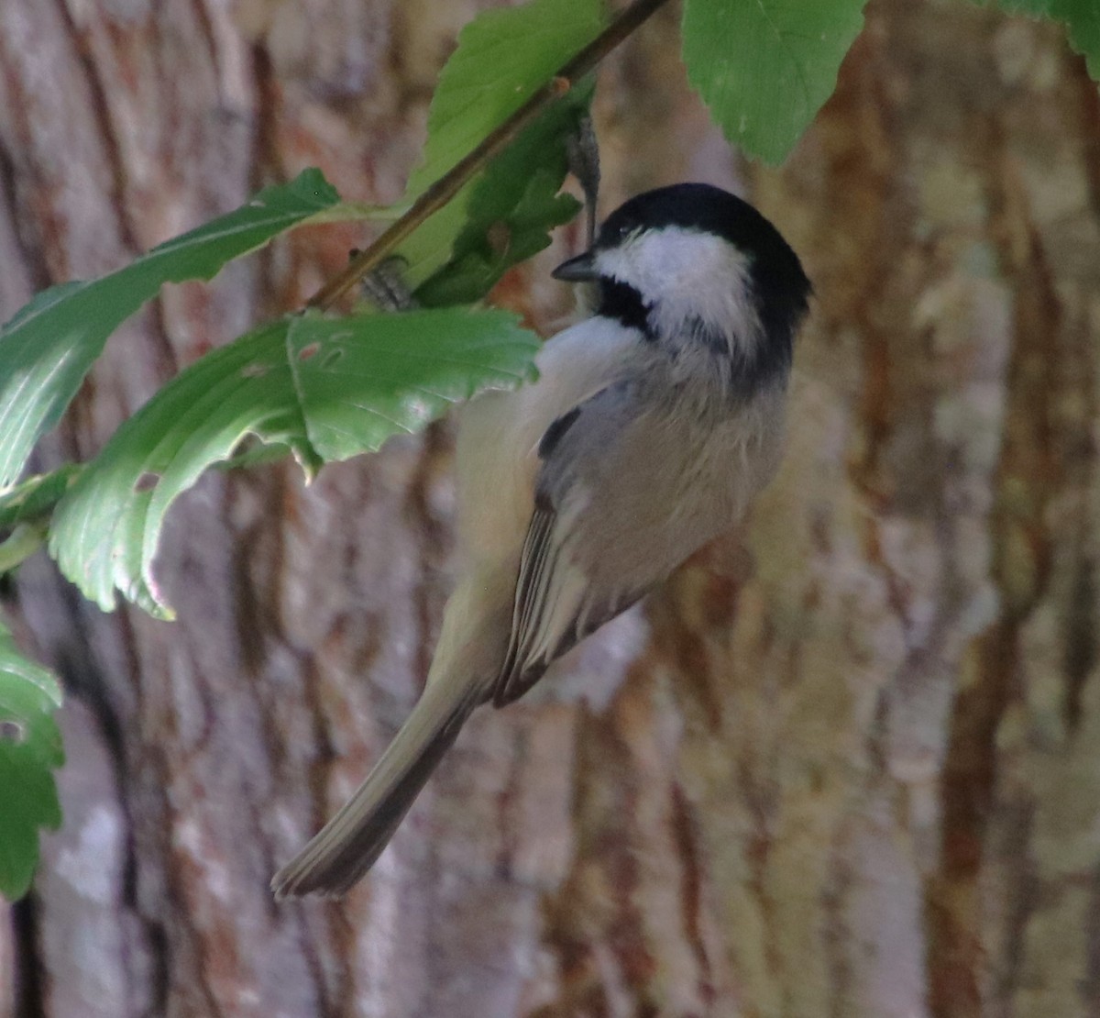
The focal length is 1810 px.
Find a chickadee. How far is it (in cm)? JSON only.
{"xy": [596, 475], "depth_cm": 27.5}
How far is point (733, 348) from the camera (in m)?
0.28
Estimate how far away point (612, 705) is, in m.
0.33
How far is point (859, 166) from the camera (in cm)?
30.7
